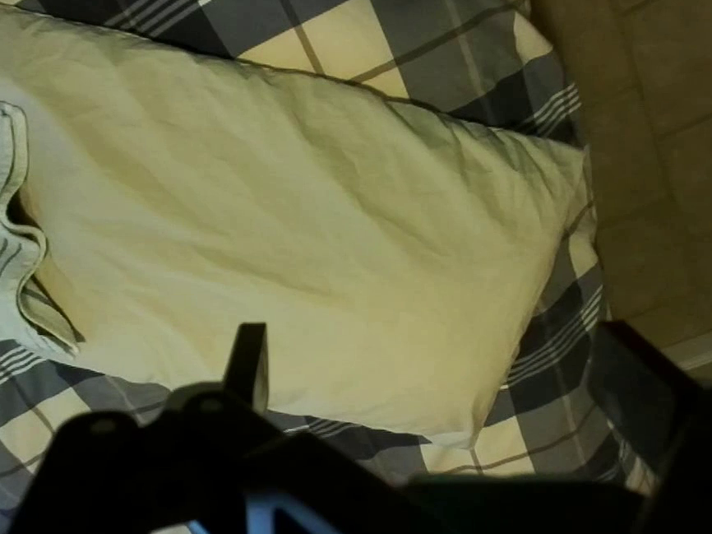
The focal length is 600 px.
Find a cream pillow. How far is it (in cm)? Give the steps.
Location: (247, 195)
Edge pixels: (25, 183), (536, 298)
Size in the image = √((536 − 25)² + (298 − 183)²) = 524 px
Real size ≈ 60.1 cm
Distance = focal length × real size / size in the image = 600 × 60.1 / 524 = 68.8 cm
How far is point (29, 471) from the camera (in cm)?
96.3
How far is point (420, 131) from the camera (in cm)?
64.8
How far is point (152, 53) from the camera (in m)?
0.62
